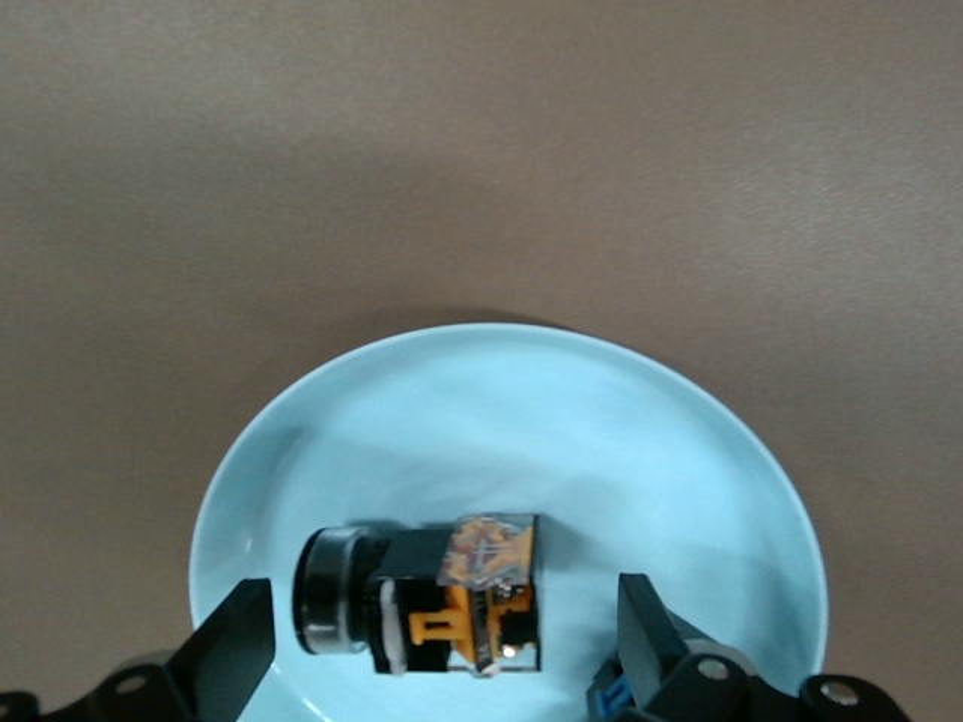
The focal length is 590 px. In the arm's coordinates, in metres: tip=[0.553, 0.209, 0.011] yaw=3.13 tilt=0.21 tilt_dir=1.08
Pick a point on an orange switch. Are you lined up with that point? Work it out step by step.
Orange switch: at (459, 608)
Spot straight below the gripper: (449, 587)
Offset right in the image ≈ 0.005 m
Offset up in the image ≈ 0.006 m (measured parallel to the ground, though from here the point appears below the landing spot)
Image right, in the arm's axes = (cos(yaw), sin(yaw)) = (cos(3.13), sin(3.13)) = (-1.000, 0.012)
Image up, in the arm's axes = (-sin(yaw), cos(yaw)) = (-0.012, -1.000)
Move = offset right · image right + offset up · image up = 0.005 · (-1.000, 0.012) + 0.006 · (-0.012, -1.000) = (-0.005, -0.006) m
Goal = tip + move = (0.553, 0.209) + (-0.005, -0.006) = (0.548, 0.203) m
Distance to move = √((-0.005)² + (-0.006)²) = 0.008 m
Lined up (within 0.02 m)? 0.008 < 0.02, so yes
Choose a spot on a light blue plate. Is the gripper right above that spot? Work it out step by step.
Light blue plate: at (602, 436)
Spot straight below the gripper: (449, 587)
Offset right in the image ≈ 0.044 m
Offset up in the image ≈ 0.039 m
Image right, in the arm's axes = (cos(yaw), sin(yaw)) = (cos(3.13), sin(3.13)) = (-1.000, 0.012)
Image up, in the arm's axes = (-sin(yaw), cos(yaw)) = (-0.012, -1.000)
Move = offset right · image right + offset up · image up = 0.044 · (-1.000, 0.012) + 0.039 · (-0.012, -1.000) = (-0.044, -0.038) m
Goal = tip + move = (0.553, 0.209) + (-0.044, -0.038) = (0.509, 0.171) m
Distance to move = √((-0.044)² + (-0.038)²) = 0.058 m
Lined up (within 0.02 m)? 0.058 ≥ 0.02, so no
